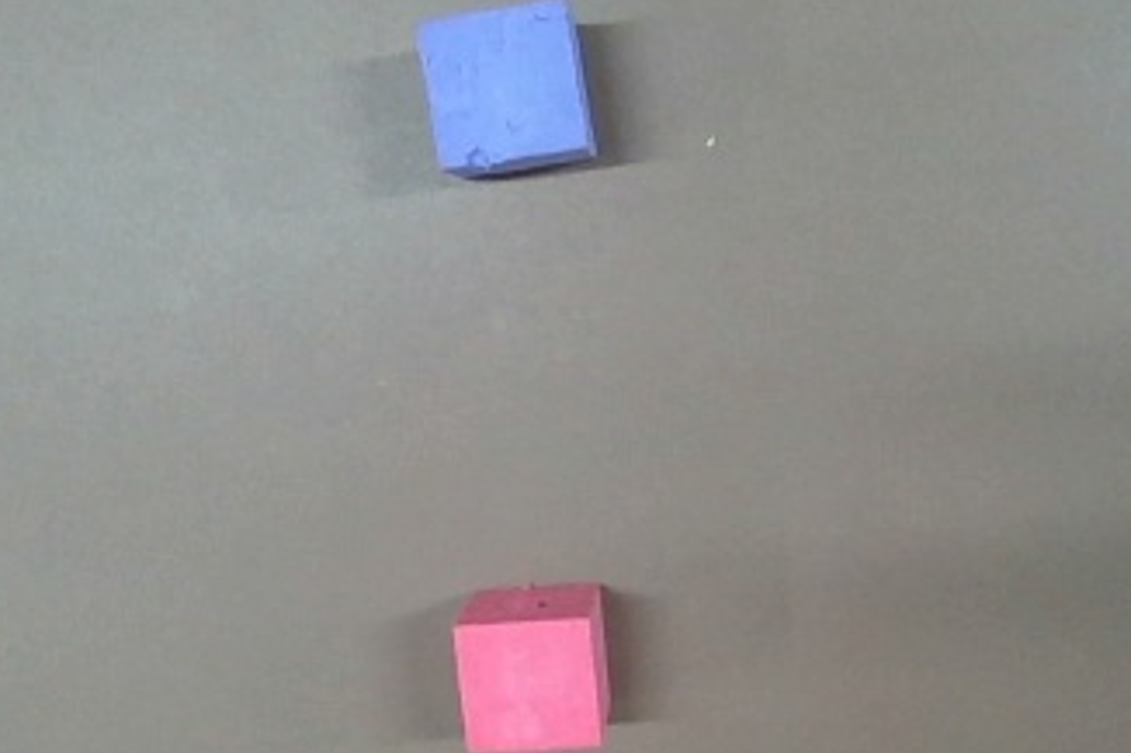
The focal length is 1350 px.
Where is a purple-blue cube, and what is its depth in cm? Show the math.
Location: (508, 88)
Edge pixels: (493, 7), (519, 171)
Apparent size = √((519 - 493)² + (171 - 7)²) = 166 px
True size ≈ 6.4 cm
Depth = focal length · true size / apparent size = 1350 · 6.4 / 166 = 52.0 cm
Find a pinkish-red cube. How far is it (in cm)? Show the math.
Location: (529, 681)
Edge pixels: (526, 586), (538, 752)
Apparent size = √((538 - 526)² + (752 - 586)²) = 166 px
True size ≈ 7.5 cm
Depth = focal length · true size / apparent size = 1350 · 7.5 / 166 = 61.0 cm
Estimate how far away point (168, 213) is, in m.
0.608
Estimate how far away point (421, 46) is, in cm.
53.4
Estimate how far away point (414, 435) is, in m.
0.623
